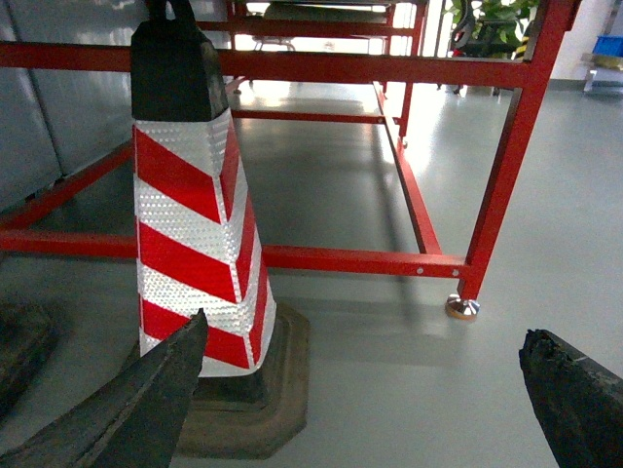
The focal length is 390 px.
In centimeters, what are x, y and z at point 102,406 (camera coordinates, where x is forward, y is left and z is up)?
(6.8, 3.8, -2.9)

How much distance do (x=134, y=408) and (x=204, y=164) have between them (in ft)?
1.49

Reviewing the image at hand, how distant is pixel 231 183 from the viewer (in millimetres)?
538

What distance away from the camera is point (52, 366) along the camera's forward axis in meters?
0.76

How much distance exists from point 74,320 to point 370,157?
4.668ft

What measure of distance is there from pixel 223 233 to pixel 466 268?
1.854ft

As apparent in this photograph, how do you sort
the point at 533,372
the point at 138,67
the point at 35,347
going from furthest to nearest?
1. the point at 35,347
2. the point at 138,67
3. the point at 533,372

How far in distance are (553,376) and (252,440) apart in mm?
632

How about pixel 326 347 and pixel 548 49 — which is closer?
pixel 548 49

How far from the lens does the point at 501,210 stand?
771 millimetres

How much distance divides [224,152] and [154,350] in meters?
0.47

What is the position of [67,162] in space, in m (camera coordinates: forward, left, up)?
(1.341, 0.869, 0.276)

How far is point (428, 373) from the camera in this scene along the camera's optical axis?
0.78 meters

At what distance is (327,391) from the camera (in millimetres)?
732

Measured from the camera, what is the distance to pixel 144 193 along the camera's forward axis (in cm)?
51.0

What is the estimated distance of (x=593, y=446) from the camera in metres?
0.08

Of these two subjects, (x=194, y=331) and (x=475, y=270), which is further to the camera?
(x=475, y=270)

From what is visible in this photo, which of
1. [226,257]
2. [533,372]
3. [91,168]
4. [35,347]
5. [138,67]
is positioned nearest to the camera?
[533,372]

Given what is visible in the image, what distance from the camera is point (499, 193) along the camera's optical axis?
0.75 meters

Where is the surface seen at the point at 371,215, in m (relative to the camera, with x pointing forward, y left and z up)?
(1.343, -0.181, 0.089)

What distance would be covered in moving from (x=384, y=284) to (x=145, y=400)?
968 millimetres

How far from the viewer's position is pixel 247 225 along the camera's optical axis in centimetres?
60.9
